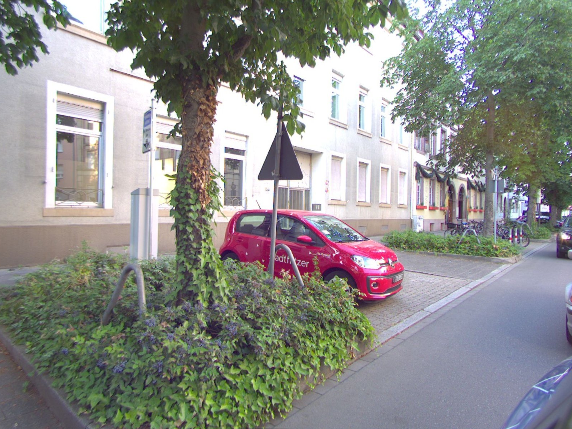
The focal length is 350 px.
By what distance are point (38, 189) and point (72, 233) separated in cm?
112

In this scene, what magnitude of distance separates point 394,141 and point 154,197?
23510 mm

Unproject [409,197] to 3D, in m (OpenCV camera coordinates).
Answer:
(7.59, -1.03, 22.56)

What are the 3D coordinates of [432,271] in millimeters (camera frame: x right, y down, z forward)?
(3658, 1369, 9209)

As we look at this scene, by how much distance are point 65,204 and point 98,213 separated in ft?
2.30

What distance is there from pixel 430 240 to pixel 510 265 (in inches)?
111

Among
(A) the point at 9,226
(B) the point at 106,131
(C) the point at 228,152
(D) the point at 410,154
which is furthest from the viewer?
(D) the point at 410,154

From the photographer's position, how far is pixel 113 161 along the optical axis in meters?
8.31

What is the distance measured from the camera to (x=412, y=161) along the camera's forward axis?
22907mm

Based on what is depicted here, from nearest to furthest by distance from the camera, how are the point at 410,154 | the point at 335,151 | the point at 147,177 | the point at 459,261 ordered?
the point at 459,261 < the point at 335,151 < the point at 410,154 < the point at 147,177

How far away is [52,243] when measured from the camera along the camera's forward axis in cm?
727

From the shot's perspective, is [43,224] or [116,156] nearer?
[43,224]

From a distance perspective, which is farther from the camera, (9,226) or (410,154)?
(410,154)

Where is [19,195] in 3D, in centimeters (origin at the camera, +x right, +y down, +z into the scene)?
(-542, -37, 683)

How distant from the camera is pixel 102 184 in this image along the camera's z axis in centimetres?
829

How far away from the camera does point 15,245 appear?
677 centimetres

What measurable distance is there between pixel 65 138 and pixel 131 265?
34.8 ft

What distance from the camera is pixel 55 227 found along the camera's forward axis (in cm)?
731

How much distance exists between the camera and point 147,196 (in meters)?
34.3

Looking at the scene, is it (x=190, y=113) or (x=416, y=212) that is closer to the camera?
(x=190, y=113)

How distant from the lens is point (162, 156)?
16.8m

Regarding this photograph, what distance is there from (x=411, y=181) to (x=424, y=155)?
116 inches

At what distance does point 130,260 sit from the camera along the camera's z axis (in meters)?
5.59
